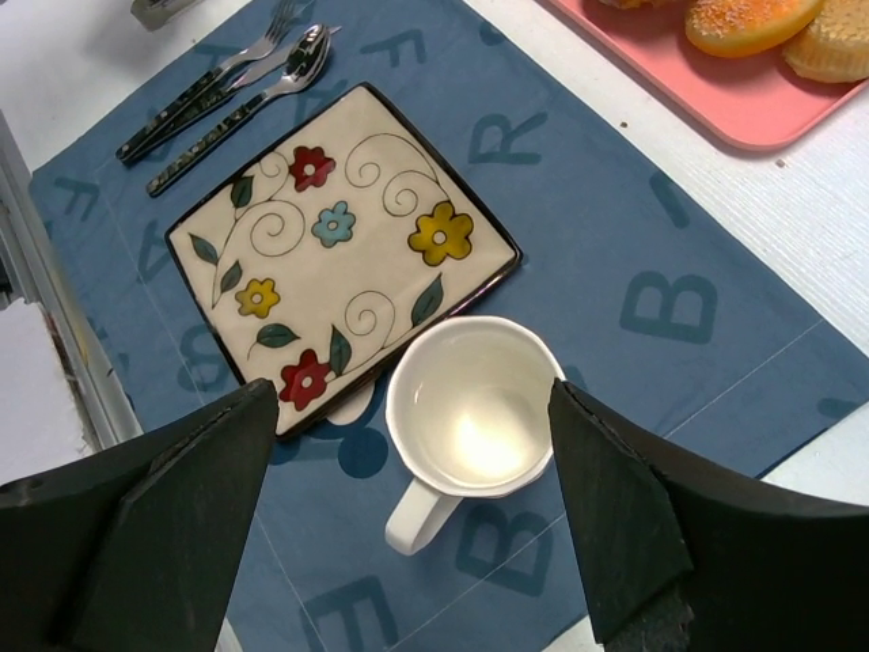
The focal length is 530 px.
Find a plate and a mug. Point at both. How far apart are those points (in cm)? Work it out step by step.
Plate: pixel (345, 241), depth ≈ 40.1 cm
Mug: pixel (469, 390), depth ≈ 27.0 cm
Gap in the image plane ≈ 13.0 cm
Depth gap = 40.1 - 27.0 = 13.1 cm
Distance = √(gap in the image plane² + depth gap²) = √(13.0² + 13.1²) = 18.5 cm
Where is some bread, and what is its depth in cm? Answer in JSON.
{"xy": [728, 27], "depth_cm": 34.9}
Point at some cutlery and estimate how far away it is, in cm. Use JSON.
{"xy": [306, 60], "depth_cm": 45.5}
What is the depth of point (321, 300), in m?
0.391
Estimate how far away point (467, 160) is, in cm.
40.9
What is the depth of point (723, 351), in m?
0.327
